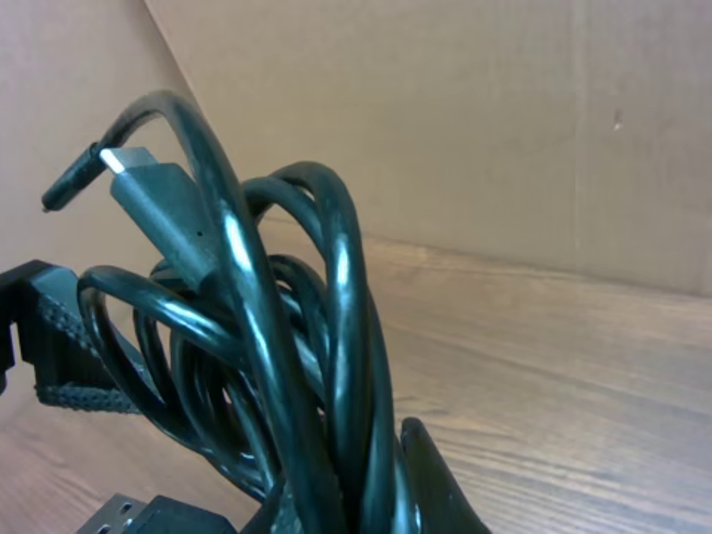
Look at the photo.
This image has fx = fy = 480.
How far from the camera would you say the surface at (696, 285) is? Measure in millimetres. 552 mm
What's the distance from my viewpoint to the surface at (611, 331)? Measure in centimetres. 56 cm
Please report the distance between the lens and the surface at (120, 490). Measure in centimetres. 63 cm
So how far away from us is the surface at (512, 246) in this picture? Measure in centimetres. 68 cm
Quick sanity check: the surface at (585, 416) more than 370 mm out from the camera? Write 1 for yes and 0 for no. 1
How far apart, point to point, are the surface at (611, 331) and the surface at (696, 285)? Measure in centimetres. 12 cm
